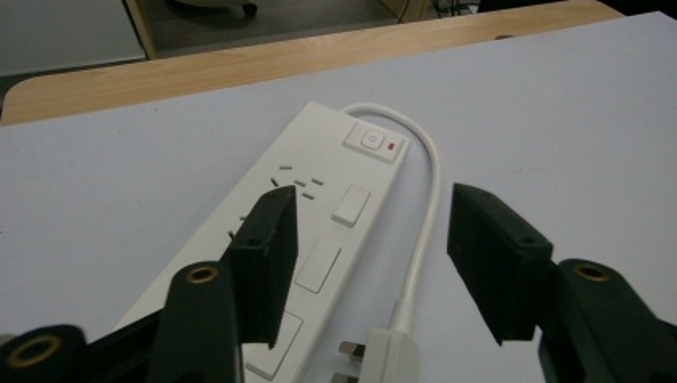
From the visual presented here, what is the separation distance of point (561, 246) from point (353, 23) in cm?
159.8

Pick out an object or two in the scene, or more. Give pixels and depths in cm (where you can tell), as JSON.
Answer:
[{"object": "power strip", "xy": [320, 198], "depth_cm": 21.3}, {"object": "cable", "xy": [433, 197]}, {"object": "plug", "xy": [384, 355], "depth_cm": 15.2}]

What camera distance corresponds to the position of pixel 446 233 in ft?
0.773

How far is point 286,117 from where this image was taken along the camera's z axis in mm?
293

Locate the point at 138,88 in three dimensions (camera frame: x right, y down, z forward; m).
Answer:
(-0.193, -0.099, 0.330)

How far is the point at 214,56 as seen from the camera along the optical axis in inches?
14.66

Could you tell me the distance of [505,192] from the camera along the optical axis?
10.34 inches

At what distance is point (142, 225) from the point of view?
8.63 inches

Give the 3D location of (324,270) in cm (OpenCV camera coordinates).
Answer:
(-0.7, 4.2, 18.4)

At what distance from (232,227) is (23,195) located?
15.0 centimetres

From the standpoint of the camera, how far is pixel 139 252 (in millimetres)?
208

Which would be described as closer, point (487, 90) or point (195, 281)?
point (195, 281)

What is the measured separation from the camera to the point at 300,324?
0.166 meters

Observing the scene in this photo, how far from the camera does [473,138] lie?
0.297 meters

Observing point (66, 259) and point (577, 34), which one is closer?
point (66, 259)

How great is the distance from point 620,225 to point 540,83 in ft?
0.566

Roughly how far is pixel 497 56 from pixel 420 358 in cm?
33.8

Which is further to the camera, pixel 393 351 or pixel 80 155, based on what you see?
pixel 80 155
